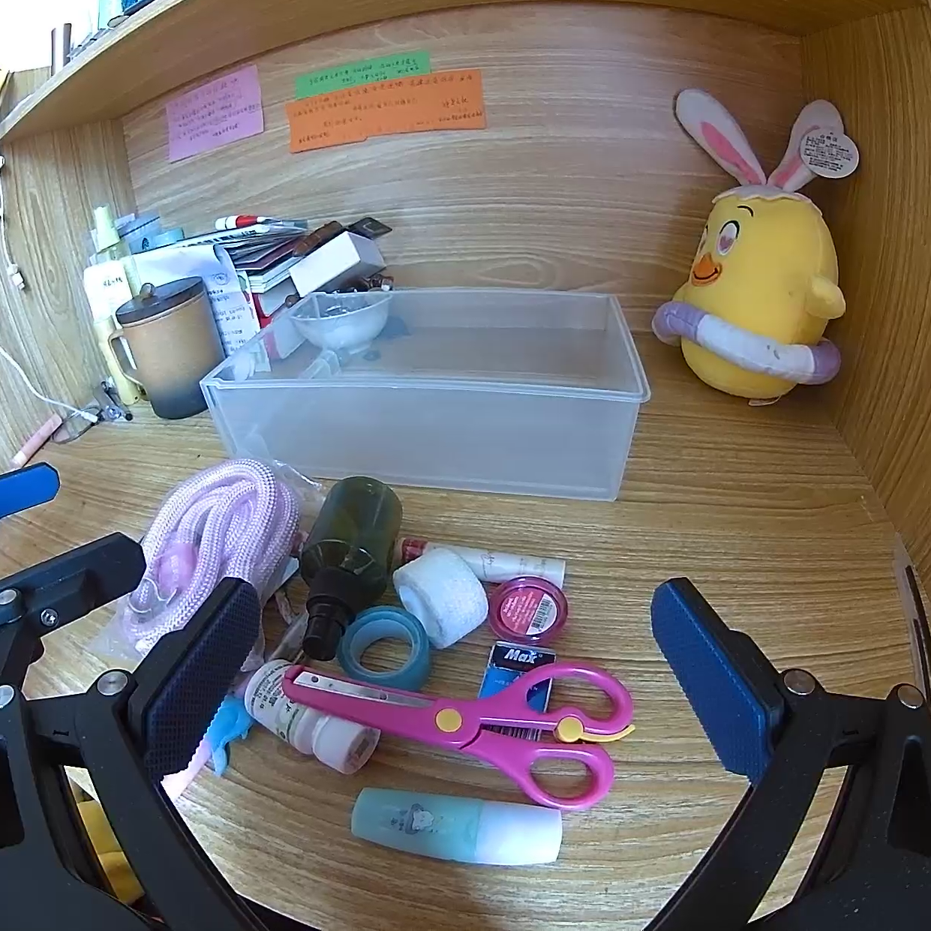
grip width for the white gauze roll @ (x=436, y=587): 3.0 cm
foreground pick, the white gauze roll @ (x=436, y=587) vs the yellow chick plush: the white gauze roll
